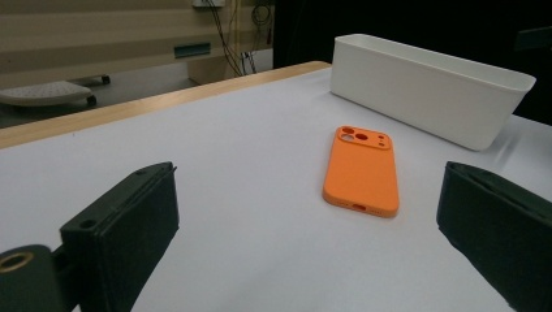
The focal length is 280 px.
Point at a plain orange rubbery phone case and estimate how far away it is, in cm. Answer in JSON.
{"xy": [361, 189], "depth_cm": 28.6}
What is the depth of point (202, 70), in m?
2.008
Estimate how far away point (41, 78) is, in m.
1.131
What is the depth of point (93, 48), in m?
1.206
